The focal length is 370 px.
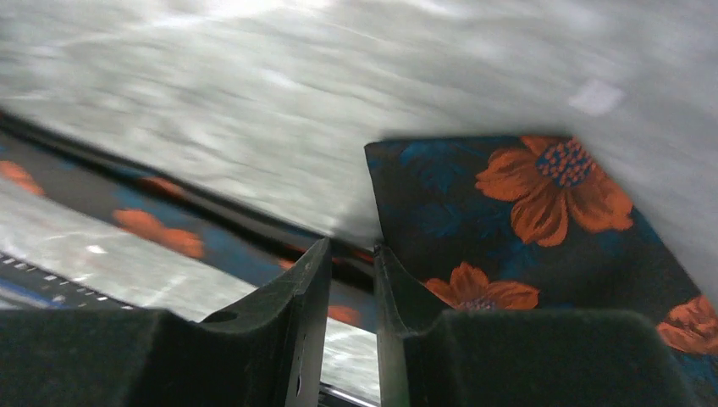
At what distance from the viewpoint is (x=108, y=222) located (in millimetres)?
172

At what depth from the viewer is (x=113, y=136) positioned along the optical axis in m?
0.143

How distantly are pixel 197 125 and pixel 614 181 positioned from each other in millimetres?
133

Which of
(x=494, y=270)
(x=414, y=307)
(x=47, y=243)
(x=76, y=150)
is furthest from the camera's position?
(x=47, y=243)

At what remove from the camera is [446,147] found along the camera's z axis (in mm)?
107

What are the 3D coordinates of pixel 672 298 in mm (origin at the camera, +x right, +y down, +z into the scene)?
(100, 32, 118)

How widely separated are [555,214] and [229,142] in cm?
11.0

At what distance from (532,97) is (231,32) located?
0.082 meters

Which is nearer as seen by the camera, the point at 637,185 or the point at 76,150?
the point at 637,185

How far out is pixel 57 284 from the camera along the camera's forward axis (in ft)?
0.945

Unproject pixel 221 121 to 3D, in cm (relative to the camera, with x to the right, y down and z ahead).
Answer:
(-4.9, -2.7, 12.4)

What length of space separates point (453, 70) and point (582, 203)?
2.18 inches

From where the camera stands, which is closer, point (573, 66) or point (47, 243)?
point (573, 66)

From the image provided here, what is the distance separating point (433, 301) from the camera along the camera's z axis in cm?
8.4

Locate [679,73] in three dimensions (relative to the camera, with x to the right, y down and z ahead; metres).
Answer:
(0.069, -0.028, 0.080)

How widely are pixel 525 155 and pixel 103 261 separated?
0.255 metres

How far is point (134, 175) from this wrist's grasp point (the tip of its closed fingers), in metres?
0.098

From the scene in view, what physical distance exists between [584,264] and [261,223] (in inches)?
4.81

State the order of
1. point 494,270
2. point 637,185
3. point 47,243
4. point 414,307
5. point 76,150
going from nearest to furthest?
1. point 414,307
2. point 637,185
3. point 494,270
4. point 76,150
5. point 47,243

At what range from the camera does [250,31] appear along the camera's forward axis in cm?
9.8

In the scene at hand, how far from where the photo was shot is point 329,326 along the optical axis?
21.7cm

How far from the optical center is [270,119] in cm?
11.8

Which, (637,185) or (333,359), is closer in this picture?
(637,185)

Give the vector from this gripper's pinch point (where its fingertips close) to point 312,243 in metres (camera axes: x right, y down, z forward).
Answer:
(-0.017, -0.001, 0.008)

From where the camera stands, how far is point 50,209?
20.2cm

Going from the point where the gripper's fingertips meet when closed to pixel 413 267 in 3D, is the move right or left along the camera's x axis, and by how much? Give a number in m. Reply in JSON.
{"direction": "right", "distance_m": 0.024}

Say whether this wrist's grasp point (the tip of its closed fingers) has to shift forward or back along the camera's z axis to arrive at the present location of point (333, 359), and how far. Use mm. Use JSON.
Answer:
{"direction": "forward", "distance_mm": 104}
